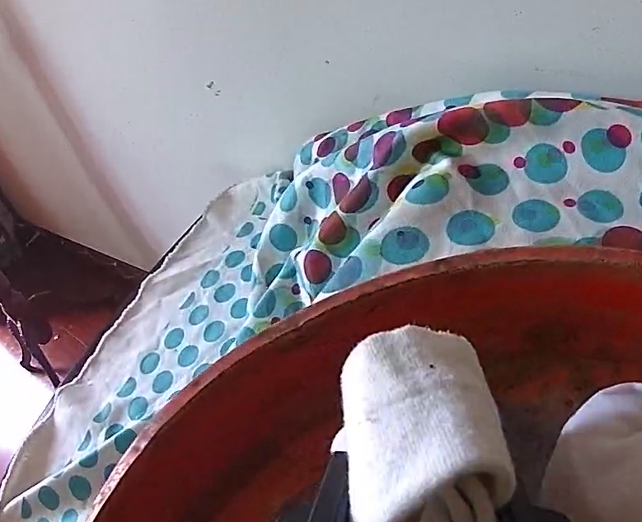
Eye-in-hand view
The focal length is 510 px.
Please tell me the depth of the round red basin @ 510,290 as seen from the camera. Use mm. Answer: 175 millimetres
between the rolled white sock @ 419,422 and the spot at 280,158 which is further from camera Answer: the spot at 280,158
Report the depth value at the spot at 402,480. Use mm. Answer: 87 millimetres
